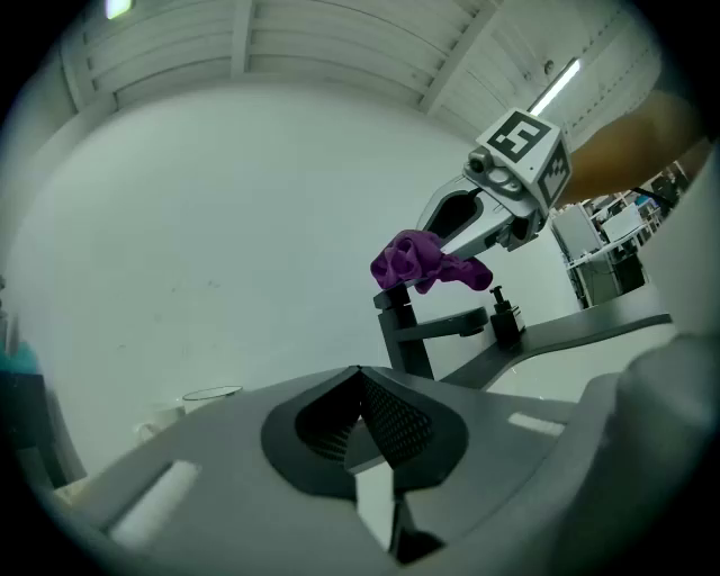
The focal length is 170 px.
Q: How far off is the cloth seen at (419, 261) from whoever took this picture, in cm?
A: roughly 15.8 cm
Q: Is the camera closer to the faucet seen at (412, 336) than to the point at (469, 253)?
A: no
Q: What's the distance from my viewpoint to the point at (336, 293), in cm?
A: roughly 28.6 cm
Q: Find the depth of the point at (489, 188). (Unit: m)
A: roughly 0.149 m
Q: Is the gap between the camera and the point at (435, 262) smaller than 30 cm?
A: yes
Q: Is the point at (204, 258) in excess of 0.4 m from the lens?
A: no
